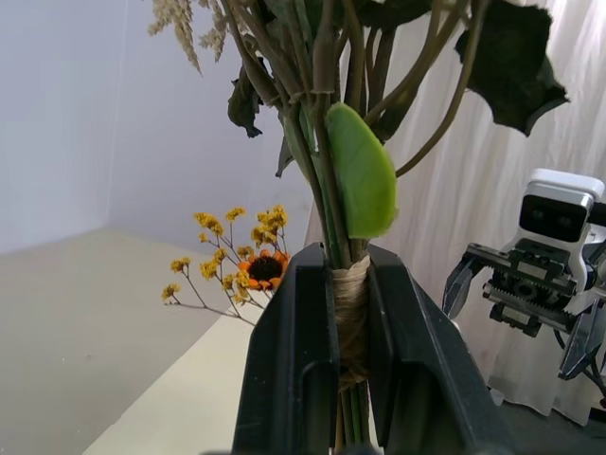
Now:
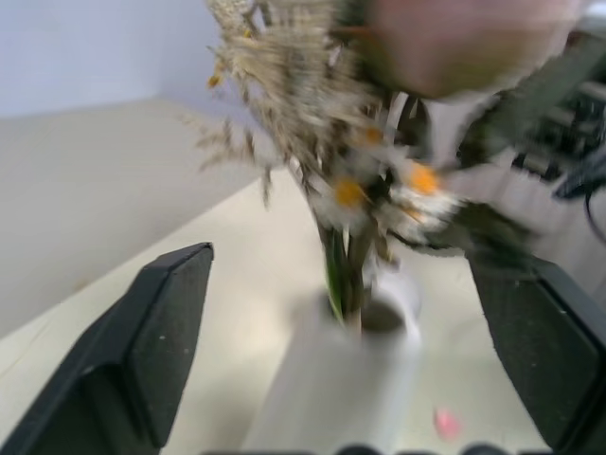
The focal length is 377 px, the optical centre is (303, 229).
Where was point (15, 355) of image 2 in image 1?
out of view
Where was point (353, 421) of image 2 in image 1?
out of view
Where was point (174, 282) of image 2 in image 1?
on the gripper
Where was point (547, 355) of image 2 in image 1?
on the gripper
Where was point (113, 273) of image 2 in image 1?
out of view
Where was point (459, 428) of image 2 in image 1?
out of view
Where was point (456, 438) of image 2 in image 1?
out of view
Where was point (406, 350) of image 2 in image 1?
out of view
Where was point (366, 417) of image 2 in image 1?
out of view
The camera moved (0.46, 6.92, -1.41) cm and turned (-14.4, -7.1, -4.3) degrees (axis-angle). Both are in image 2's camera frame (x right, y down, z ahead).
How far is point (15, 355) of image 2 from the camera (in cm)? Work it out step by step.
In image 1: out of view, so can't triangulate
Depth by eye ≈ 24.9 cm
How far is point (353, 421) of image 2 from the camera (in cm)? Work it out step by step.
In image 1: out of view, so can't triangulate
Depth by eye ≈ 14.1 cm
